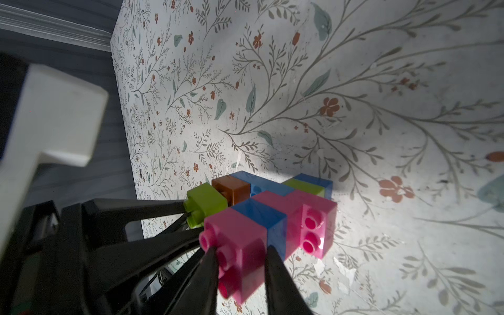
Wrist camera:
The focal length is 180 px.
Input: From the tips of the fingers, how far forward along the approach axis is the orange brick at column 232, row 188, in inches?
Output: 2.3 in
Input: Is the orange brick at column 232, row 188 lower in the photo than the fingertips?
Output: no
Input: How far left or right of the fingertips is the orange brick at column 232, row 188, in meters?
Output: left 0.011 m
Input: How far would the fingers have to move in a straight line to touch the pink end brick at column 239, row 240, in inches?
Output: 0.7 in
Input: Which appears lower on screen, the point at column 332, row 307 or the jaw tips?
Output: the point at column 332, row 307
